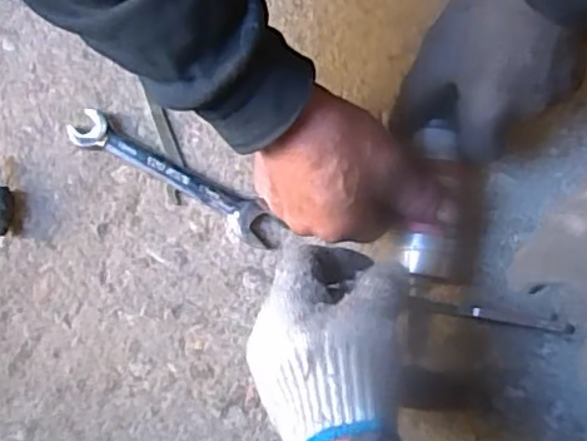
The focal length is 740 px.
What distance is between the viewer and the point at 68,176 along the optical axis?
51.5 centimetres

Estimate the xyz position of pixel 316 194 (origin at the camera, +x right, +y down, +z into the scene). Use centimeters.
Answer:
(1.3, -1.5, 43.1)

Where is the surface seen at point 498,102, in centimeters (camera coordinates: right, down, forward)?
(12.0, -6.9, 43.6)

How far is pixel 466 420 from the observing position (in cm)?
49.9

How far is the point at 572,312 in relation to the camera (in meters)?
0.52

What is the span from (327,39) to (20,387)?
1.070ft

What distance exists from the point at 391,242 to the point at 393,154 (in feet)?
0.27

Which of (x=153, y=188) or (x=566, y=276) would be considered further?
(x=153, y=188)

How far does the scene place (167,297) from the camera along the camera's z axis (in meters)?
0.50

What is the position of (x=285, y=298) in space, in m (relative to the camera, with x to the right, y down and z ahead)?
(-0.004, 0.043, 0.402)

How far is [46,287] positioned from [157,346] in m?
0.09

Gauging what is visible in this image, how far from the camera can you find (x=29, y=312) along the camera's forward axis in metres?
0.50

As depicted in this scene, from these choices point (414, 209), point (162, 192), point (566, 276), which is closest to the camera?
point (566, 276)

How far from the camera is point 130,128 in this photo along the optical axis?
52.3 cm

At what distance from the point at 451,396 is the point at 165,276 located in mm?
209

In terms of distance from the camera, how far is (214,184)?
1.701 ft

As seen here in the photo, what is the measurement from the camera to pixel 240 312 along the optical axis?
0.50m

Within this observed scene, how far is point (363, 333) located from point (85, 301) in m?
0.21

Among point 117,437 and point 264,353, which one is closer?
point 264,353

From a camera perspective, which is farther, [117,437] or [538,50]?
[117,437]

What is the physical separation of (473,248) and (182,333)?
0.21 m

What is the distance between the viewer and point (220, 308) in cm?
50.2

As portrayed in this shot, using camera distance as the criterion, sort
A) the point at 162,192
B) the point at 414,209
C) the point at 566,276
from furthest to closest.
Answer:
1. the point at 162,192
2. the point at 414,209
3. the point at 566,276
